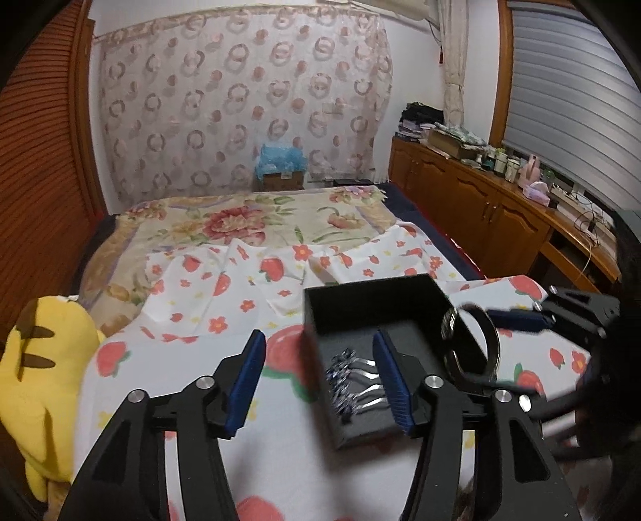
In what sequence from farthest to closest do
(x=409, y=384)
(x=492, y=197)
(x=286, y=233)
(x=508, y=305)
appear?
(x=492, y=197) > (x=286, y=233) > (x=508, y=305) > (x=409, y=384)

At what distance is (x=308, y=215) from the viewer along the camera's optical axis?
105.0 cm

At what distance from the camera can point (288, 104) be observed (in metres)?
1.531

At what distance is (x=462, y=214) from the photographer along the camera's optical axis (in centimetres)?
138.6

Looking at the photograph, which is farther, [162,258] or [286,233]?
[286,233]

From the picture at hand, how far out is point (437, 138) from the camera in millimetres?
1423

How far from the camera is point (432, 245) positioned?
87.8 centimetres

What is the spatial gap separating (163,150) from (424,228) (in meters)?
1.833

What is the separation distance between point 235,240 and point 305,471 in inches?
28.62

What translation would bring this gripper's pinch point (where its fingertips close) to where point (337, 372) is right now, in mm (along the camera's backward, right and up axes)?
(-65, 15, -49)

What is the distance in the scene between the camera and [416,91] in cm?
162.1

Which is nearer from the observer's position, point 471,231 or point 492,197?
point 492,197

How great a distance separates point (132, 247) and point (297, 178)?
4.140 ft

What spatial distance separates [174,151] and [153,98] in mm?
479

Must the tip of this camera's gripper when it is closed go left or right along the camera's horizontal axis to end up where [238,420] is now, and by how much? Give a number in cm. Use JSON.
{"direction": "left", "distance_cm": 2.8}

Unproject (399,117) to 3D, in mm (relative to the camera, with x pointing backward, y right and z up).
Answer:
(-1787, 703, 1377)

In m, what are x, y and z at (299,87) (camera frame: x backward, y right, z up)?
(-1.454, -0.152, 1.384)

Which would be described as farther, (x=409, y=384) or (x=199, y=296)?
(x=199, y=296)

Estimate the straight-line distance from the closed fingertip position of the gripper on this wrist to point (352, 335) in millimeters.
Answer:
119

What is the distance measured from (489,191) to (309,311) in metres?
1.469

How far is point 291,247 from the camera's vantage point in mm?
790

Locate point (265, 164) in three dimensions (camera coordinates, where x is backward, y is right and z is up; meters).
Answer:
(-1.722, -0.421, 0.825)

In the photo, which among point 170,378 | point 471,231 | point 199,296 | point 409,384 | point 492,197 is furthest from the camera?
point 471,231

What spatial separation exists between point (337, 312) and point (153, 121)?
1961 millimetres

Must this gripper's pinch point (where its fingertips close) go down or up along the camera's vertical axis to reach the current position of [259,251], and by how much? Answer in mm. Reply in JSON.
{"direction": "up", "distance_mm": 106}

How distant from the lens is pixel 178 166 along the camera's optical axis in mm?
1530

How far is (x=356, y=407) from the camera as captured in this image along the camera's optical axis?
0.179 metres
